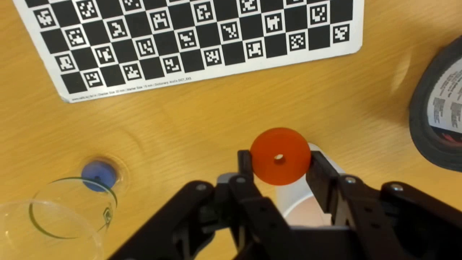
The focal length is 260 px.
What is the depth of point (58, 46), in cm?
24.6
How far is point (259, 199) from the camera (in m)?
0.104
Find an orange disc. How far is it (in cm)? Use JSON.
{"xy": [280, 143], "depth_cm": 15.5}
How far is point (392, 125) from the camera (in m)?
0.286
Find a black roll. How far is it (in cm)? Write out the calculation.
Location: (418, 118)
Edges: (435, 55), (435, 164)
Apparent size = 164 - 55 = 109 px
True size ≈ 10.4 cm
Depth = focal length · true size / apparent size = 260 · 10.4 / 109 = 24.8 cm
